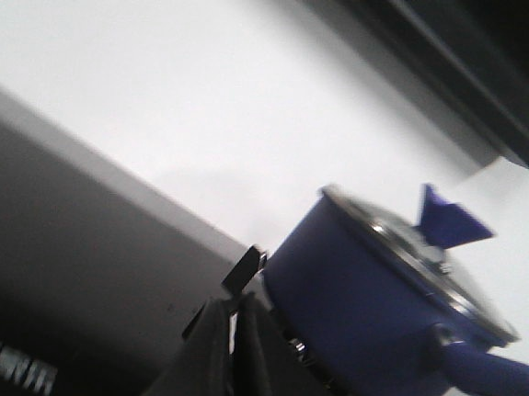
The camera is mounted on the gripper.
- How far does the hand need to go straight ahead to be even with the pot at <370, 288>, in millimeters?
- It's 156mm.
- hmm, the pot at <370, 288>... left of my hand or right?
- Right, that's it.
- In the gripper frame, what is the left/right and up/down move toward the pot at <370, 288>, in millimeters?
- The gripper should go 90mm right and 83mm down.
